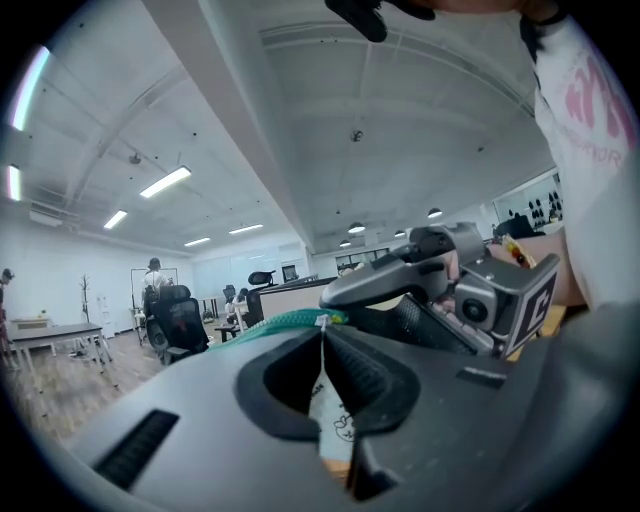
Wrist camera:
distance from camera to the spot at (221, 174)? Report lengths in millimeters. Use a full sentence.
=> From where the picture was taken, the spot at (221, 174) is about 2896 mm away.
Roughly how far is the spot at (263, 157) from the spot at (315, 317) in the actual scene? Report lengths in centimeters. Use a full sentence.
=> The vector from the spot at (263, 157) to the spot at (315, 317) has a length of 150.2 cm.
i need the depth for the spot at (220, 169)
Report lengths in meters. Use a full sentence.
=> The distance between the lens and the spot at (220, 169) is 2.739 m.
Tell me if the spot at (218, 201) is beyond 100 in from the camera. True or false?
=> true
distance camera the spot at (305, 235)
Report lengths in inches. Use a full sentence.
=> The spot at (305, 235) sits 164.6 in from the camera.
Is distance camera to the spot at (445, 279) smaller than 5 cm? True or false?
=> false
